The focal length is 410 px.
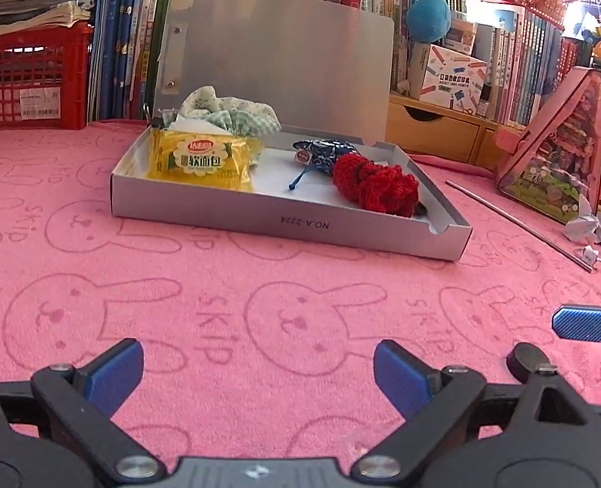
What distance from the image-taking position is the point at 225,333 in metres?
0.217

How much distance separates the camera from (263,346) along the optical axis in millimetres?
215

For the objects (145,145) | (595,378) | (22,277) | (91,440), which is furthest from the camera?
(145,145)

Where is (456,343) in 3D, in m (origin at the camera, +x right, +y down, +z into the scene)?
(0.104, 0.064, 0.250)

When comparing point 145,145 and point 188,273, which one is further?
point 145,145

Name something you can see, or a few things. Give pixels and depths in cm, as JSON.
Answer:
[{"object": "grey box", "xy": [292, 223], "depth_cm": 30.8}, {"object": "yellow bread packet", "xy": [200, 160], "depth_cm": 31.2}, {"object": "pink case", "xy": [556, 147], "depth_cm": 52.5}, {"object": "green checked cloth pouch", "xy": [238, 111], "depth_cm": 42.1}, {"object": "blue patterned pouch", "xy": [324, 152], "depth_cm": 44.0}]

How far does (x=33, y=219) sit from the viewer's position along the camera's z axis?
0.265 m

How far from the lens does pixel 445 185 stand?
544mm

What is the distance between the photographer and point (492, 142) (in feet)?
2.117

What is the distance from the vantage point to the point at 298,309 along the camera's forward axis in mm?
249

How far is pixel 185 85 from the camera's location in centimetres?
48.1

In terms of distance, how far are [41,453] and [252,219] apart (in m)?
0.256

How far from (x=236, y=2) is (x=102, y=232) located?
1.248 feet

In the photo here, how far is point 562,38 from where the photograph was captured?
0.621 m

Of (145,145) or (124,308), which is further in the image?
(145,145)

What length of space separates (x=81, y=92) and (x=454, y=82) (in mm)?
554

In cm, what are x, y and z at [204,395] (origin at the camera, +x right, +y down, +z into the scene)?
(-4.4, 7.1, 17.9)

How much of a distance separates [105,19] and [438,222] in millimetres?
461
